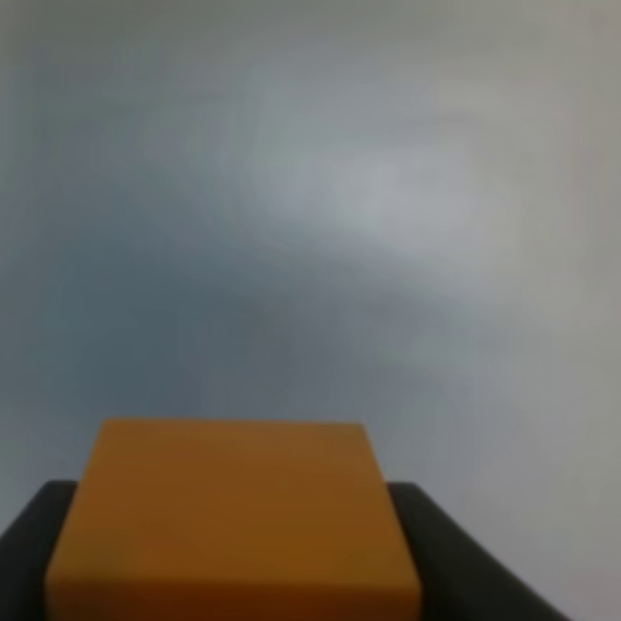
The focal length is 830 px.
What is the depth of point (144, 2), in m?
0.183
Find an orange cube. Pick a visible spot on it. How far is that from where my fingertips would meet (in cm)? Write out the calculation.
Where the fingertips would meet: pixel (231, 513), depth ≈ 12.4 cm
Orange cube: pixel (209, 525), depth ≈ 10.1 cm
Ahead = object depth - fingertip depth = 10.1 - 12.4 = -2.3 cm
Right of the fingertips ≈ -0.3 cm
Down from the fingertips ≈ -0.4 cm
Total distance = √(ahead² + right² + down²) = √((-2.3)² + (-0.3)² + (-0.4)²) = 2.4 cm
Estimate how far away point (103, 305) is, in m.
0.200
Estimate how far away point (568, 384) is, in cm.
20.1
